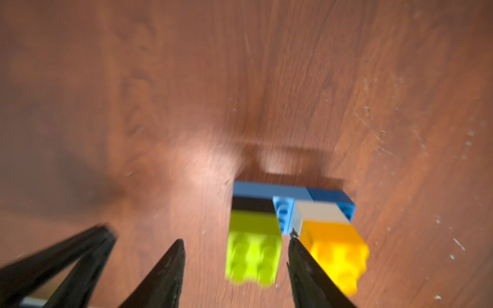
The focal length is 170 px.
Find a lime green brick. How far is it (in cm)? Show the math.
Location: (254, 238)
Edges: (227, 245), (280, 251)
Apparent size = √((280 − 227)² + (251 − 245)²) = 53 px
Real size ≈ 2.9 cm
Depth = focal length × real size / apparent size = 170 × 2.9 / 53 = 9.3 cm
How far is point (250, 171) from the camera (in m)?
0.145
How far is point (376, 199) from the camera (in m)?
0.152
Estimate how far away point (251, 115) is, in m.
0.130
